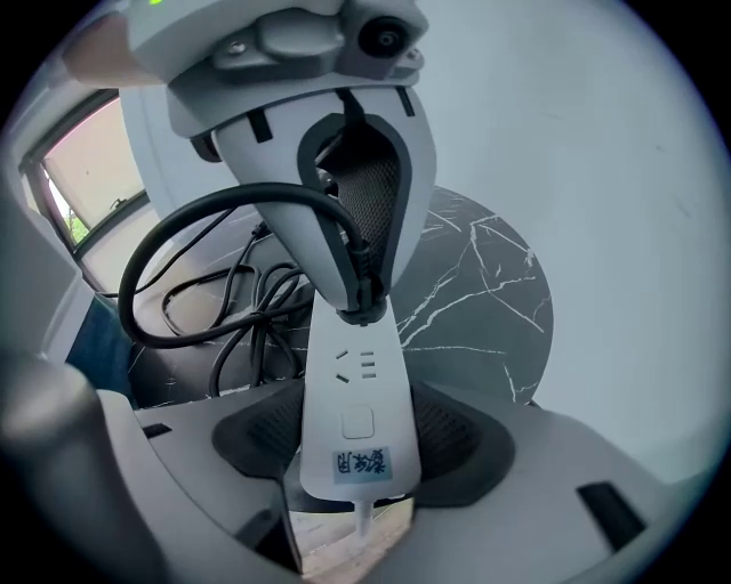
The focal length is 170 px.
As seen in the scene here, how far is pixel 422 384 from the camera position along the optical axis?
0.080 m

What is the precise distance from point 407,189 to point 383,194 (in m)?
0.012

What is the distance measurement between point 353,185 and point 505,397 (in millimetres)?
175

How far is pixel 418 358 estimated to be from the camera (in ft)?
0.386

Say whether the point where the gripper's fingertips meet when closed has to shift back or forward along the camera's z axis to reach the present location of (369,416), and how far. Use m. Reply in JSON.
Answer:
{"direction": "back", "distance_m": 0.032}

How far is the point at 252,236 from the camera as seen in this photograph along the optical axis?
23.8 centimetres

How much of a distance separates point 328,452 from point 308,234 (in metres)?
0.096

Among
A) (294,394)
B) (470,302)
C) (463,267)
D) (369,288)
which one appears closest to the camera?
(294,394)

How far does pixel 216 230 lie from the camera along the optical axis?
28.3 cm

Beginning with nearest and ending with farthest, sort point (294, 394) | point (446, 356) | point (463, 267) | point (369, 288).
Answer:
point (294, 394) < point (369, 288) < point (446, 356) < point (463, 267)

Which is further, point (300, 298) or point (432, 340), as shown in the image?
point (300, 298)

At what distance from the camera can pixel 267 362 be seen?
0.116m

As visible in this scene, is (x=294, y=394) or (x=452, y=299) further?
(x=452, y=299)

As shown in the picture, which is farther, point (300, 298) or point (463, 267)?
point (463, 267)

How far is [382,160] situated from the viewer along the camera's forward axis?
0.069 metres

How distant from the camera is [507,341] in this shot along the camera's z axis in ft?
0.400

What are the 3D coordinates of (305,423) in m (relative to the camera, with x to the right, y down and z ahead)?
(-0.029, 0.063, 0.072)

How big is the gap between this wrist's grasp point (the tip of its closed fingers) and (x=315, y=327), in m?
0.040

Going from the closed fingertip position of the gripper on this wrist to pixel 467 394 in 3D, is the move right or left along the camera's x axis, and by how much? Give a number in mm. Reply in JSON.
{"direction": "right", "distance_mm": 51}

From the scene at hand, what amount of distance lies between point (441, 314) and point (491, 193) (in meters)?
0.461

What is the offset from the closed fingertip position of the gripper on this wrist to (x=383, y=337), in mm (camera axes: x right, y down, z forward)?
(19, -29, -6)

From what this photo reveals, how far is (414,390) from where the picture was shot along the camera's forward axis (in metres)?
0.081

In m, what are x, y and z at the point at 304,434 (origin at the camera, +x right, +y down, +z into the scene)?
(-0.029, 0.067, 0.068)

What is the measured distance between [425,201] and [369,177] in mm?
32

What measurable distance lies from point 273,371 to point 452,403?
0.378ft

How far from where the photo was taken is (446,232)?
0.243 meters

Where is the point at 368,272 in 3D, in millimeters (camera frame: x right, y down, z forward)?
(2, -13, 89)
